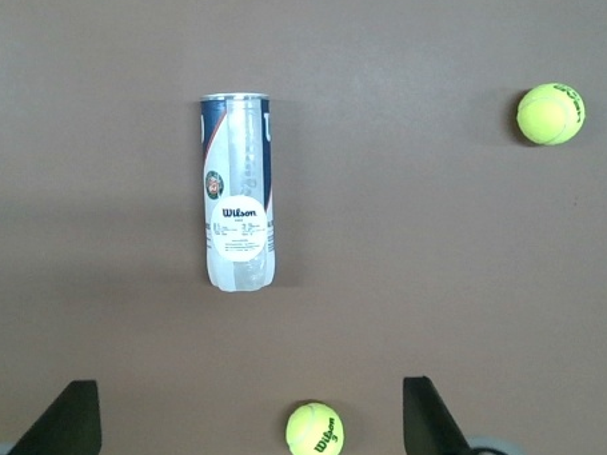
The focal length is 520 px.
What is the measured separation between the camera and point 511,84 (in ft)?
1.934

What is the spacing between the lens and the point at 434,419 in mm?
128

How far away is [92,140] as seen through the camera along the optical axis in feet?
1.918

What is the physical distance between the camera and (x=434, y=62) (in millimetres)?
582

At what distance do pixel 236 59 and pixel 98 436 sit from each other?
1.595 ft

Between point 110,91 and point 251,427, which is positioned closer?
point 110,91

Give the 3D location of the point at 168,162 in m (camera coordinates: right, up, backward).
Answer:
(-0.157, 0.076, -0.592)

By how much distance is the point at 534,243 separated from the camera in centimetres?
62.3

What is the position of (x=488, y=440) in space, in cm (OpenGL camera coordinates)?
(23.1, -26.5, -66.4)

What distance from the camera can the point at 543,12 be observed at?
1.892ft

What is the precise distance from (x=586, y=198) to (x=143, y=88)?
532mm

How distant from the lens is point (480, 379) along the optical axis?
0.650m

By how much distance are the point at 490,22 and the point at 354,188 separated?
9.57 inches

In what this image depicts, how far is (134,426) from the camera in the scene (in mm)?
647

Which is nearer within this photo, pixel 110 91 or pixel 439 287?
pixel 110 91

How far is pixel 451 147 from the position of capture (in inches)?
23.62

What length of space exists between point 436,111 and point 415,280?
0.201 m

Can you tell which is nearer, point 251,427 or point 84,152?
point 84,152

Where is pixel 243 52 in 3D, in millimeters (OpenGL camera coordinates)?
(-68, 199, -574)

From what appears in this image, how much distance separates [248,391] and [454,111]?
16.37 inches

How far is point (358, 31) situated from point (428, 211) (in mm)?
223
